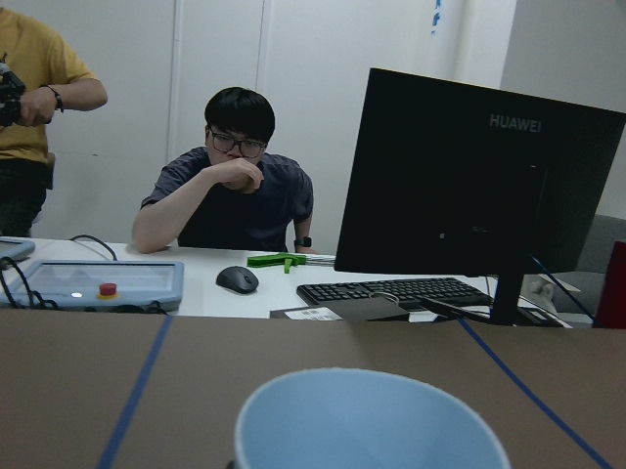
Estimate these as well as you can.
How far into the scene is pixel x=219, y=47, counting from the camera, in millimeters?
around 2214 mm
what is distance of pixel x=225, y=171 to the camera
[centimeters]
around 114.7 cm
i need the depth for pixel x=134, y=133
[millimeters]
around 2244 mm
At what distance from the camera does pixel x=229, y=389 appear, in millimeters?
around 428 mm
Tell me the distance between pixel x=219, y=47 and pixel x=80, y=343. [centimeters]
around 202.8 cm
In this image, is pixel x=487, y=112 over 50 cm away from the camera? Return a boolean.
true
